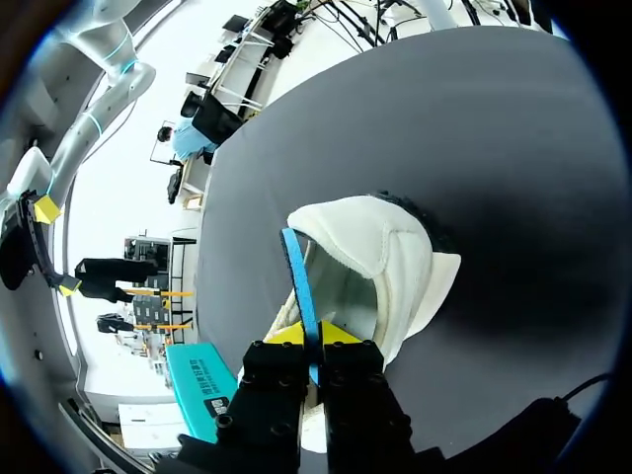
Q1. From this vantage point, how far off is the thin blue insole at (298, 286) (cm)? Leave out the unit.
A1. 10.2

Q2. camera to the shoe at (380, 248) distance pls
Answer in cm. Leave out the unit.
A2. 9.9

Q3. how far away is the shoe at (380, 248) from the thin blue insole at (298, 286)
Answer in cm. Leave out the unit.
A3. 4.5

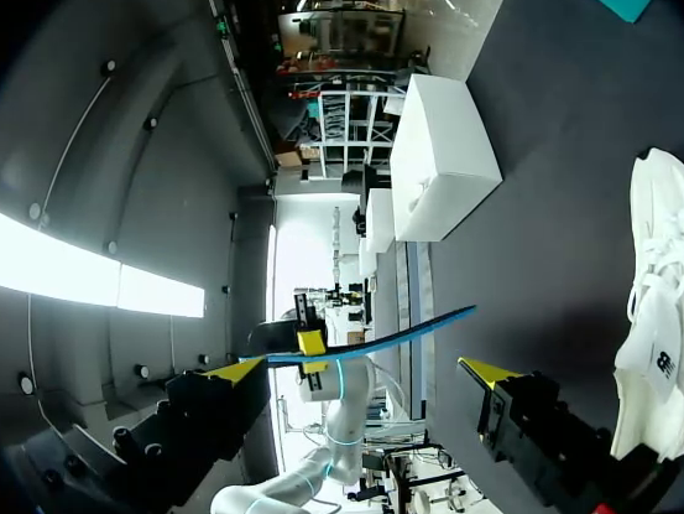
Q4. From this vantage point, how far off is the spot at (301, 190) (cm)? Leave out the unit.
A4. 509.9

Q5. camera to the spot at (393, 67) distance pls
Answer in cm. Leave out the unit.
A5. 279.8

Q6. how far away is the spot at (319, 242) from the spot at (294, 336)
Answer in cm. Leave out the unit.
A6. 464.8

